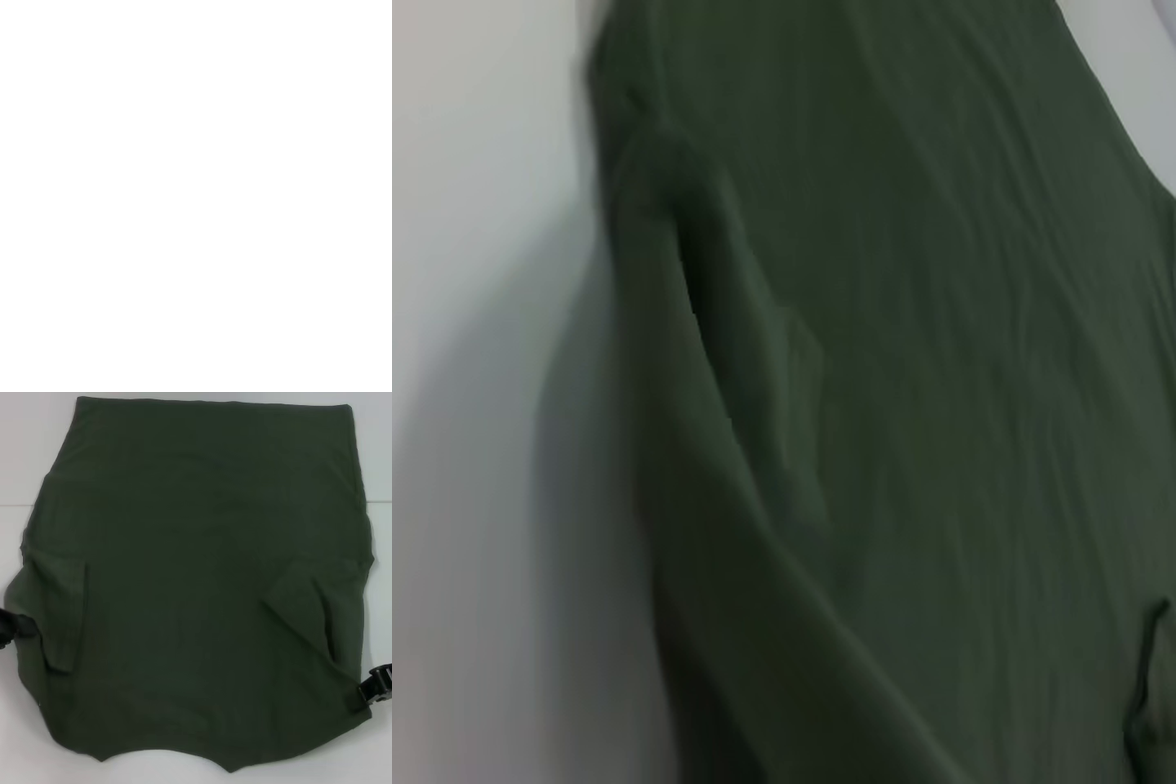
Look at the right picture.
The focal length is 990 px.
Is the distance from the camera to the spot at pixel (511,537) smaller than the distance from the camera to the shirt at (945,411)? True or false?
true
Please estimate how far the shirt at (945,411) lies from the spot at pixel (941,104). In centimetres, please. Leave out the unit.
15.8
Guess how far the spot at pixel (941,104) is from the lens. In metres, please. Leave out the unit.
0.459
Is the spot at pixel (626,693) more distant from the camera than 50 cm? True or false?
false
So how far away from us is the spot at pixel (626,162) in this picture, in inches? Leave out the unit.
10.2
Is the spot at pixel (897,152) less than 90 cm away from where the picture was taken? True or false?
true
